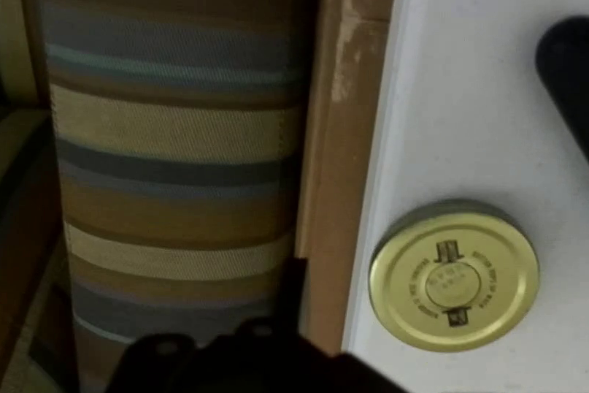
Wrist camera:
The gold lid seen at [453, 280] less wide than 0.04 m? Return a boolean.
False
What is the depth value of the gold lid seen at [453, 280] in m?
0.210
